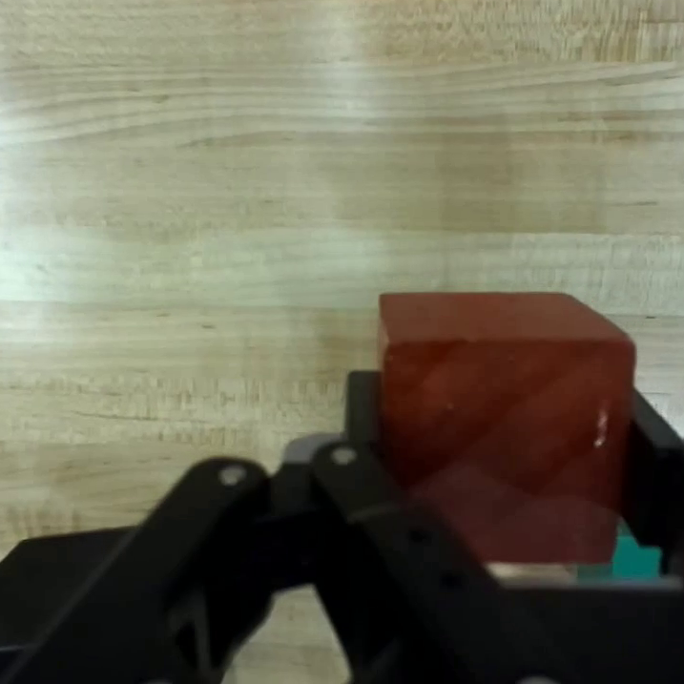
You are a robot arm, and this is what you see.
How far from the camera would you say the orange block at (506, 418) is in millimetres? Depth: 140 mm.
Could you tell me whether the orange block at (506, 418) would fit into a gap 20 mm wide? No.
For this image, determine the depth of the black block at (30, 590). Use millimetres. The black block at (30, 590) sits about 225 mm away.
